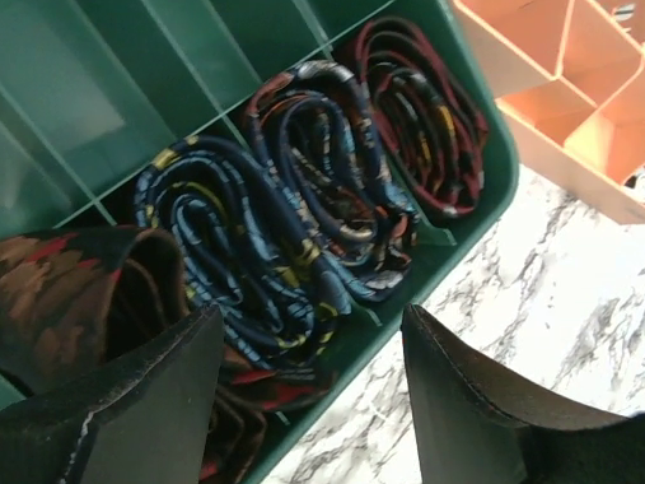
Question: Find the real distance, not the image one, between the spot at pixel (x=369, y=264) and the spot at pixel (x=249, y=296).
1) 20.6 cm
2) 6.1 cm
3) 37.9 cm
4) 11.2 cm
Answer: 2

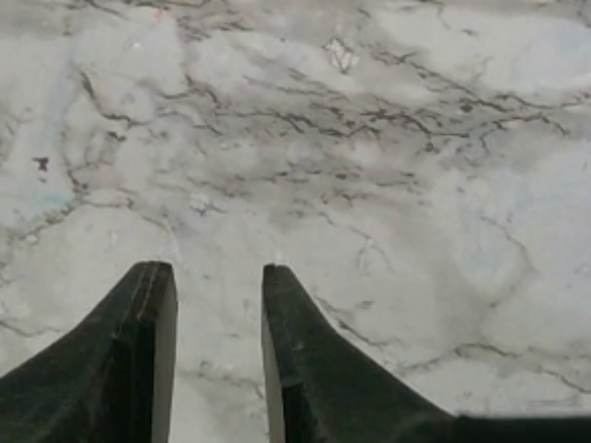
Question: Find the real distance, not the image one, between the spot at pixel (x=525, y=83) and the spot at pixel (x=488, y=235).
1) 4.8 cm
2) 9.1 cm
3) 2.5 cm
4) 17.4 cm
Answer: 1

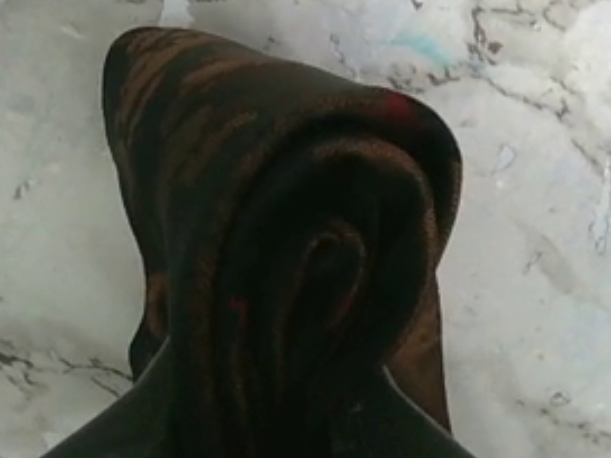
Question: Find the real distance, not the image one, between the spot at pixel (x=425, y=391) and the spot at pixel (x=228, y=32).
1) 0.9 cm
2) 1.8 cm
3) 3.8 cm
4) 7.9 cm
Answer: 4

